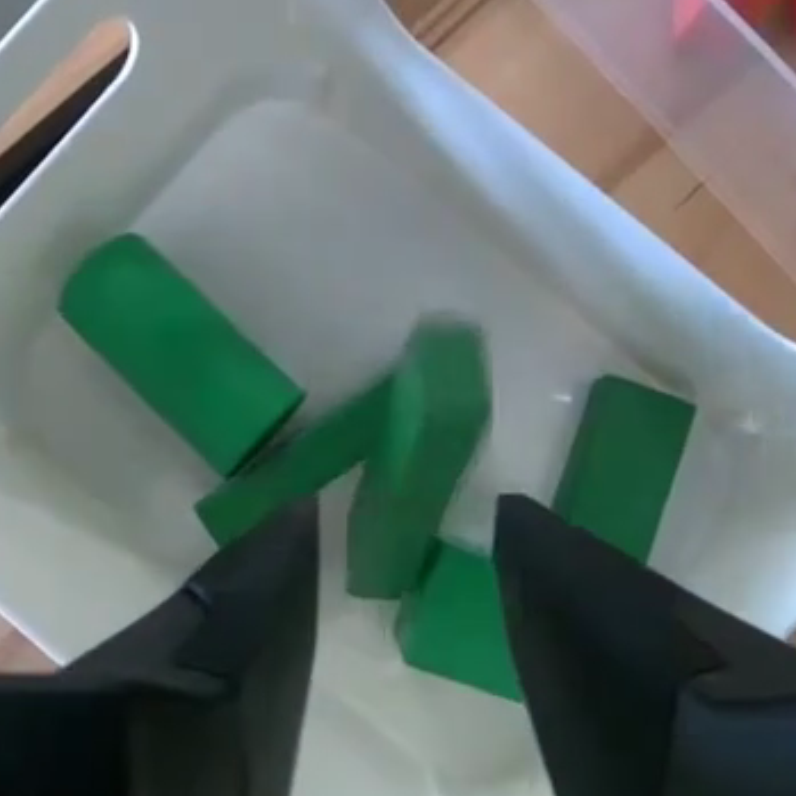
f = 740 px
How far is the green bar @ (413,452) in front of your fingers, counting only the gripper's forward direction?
around 2.0 inches
